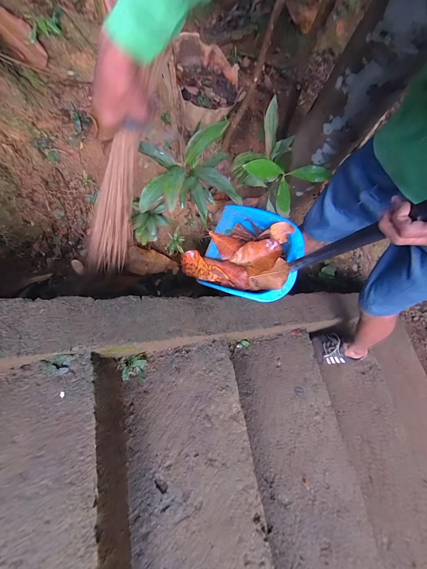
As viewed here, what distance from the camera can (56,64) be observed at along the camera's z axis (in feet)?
2.788

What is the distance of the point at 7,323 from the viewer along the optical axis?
18.04 inches

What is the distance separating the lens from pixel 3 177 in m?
0.772

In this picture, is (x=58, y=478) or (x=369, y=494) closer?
(x=58, y=478)

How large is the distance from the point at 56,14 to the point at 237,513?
148.0 cm

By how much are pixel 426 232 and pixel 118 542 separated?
742 mm

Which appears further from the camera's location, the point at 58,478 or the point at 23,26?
the point at 23,26

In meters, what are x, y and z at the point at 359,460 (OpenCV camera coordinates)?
(0.508, 0.612, 0.892)

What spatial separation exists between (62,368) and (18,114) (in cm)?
77.8

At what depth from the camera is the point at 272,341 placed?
880mm

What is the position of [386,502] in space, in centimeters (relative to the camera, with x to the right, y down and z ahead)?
(57.1, 72.0, 84.6)

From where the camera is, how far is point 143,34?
30.8 centimetres

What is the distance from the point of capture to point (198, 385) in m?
0.663

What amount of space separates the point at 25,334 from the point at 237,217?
0.651 meters

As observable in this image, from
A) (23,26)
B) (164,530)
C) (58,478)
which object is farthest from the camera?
(23,26)

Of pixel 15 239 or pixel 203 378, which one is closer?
pixel 203 378

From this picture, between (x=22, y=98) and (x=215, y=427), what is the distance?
3.566ft

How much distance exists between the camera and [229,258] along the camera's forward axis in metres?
0.812

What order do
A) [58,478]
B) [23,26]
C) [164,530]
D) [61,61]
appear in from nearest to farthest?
[58,478]
[164,530]
[23,26]
[61,61]

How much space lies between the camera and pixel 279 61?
1.074 metres

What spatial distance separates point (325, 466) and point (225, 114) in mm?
1121

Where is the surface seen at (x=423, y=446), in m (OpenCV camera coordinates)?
(0.789, 0.608, 0.962)

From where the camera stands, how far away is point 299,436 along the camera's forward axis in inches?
30.72
